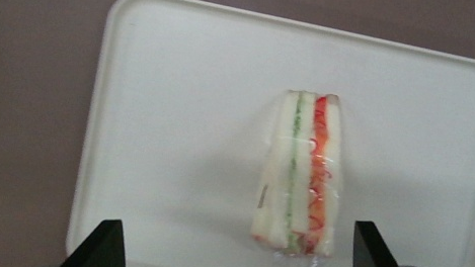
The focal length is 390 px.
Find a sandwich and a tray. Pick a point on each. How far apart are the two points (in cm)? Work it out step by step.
Sandwich: at (299, 176), depth ≈ 31.0 cm
Tray: at (166, 115), depth ≈ 35.9 cm
Offset across the image ≈ 12.6 cm
Depth offset = 35.9 − 31.0 = 4.9 cm
Total distance = √(offset across the image² + depth offset²) = √(12.6² + 4.9²) = 13.5 cm
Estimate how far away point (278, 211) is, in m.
0.30
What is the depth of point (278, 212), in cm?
30.2
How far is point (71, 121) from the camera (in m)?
0.36
